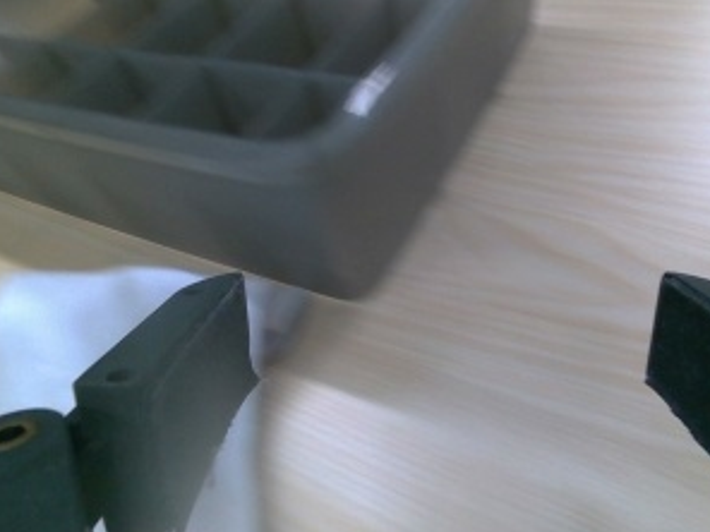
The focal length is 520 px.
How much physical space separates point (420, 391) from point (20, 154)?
191 millimetres

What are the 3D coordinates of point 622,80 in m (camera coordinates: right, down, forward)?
(0.133, -0.093, 0.247)

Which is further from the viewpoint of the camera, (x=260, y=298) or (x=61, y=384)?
(x=260, y=298)

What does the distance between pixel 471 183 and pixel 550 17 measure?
0.477 feet

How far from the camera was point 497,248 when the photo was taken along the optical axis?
199 mm

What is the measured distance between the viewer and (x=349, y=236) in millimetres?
166

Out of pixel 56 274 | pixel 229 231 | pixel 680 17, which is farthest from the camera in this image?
pixel 680 17

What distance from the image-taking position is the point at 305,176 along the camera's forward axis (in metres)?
0.133

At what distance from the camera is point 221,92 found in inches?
9.82

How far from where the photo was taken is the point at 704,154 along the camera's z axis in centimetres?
20.5

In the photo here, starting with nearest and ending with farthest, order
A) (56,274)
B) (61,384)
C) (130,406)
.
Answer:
(130,406) < (61,384) < (56,274)

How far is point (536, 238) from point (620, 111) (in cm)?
9.0

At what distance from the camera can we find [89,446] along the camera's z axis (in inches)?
2.66

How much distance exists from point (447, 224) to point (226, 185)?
0.091 metres

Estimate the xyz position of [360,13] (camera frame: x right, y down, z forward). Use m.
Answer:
(0.004, -0.128, 0.264)

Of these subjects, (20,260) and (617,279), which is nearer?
(617,279)

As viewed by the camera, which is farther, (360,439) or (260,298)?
(260,298)

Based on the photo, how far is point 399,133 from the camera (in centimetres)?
16.8

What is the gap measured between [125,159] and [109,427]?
0.442 ft

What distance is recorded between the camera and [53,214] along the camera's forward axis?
10.87 inches

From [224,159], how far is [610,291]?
134 mm

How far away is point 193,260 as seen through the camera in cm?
23.1

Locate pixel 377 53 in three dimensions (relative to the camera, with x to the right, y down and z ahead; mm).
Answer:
(12, -105, 257)
